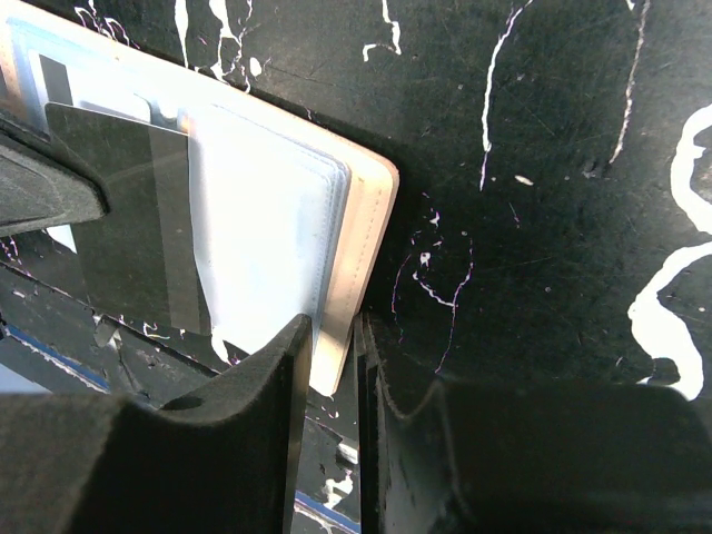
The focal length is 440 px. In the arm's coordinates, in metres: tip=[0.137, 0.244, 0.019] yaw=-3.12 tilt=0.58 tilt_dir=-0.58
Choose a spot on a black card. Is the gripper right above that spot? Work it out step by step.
Black card: at (137, 258)
Going straight down, the gripper lands at: (333, 320)
Error right in the image ≈ -0.081 m
Error up in the image ≈ 0.007 m
Image right, in the arm's axes = (cos(yaw), sin(yaw)) = (cos(-3.12), sin(-3.12)) = (-1.000, -0.022)
Image up, in the arm's axes = (-sin(yaw), cos(yaw)) = (0.022, -1.000)
Move = error right · image right + error up · image up = -0.081 · (-1.000, -0.022) + 0.007 · (0.022, -1.000) = (0.081, -0.005) m
New position = tip + move = (0.137, 0.244) + (0.081, -0.005) = (0.218, 0.239) m
Distance to move = √(0.081² + (-0.005)²) = 0.081 m
Lined up (within 0.02 m)? 0.081 ≥ 0.02, so no
